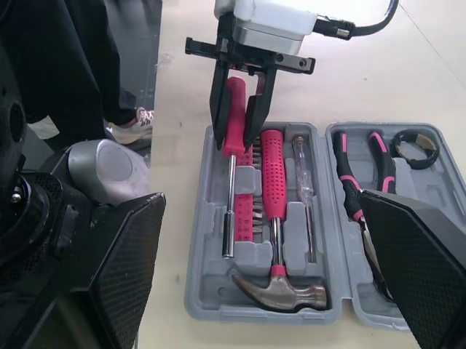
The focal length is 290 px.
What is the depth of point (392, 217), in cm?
7.9
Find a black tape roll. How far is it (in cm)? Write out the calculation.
Pixel: (410, 136)
Edge pixels: (395, 137), (434, 161)
Size in the image = √((434 − 395)² + (161 − 137)²) = 46 px
True size ≈ 4.3 cm
Depth = focal length × true size / size in the image = 290 × 4.3 / 46 = 27.1 cm
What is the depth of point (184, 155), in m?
0.31
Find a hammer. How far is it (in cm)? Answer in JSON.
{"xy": [280, 296], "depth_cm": 21.8}
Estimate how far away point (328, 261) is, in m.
0.23
